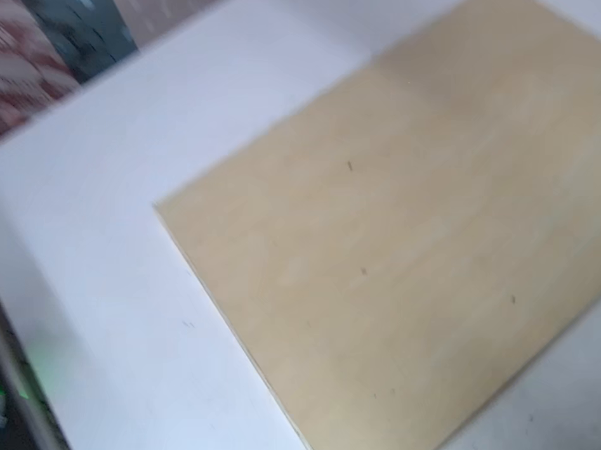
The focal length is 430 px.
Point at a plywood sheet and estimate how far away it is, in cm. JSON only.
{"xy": [407, 236], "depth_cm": 35.7}
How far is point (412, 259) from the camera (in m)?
0.348
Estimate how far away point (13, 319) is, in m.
0.371
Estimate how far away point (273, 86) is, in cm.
46.1
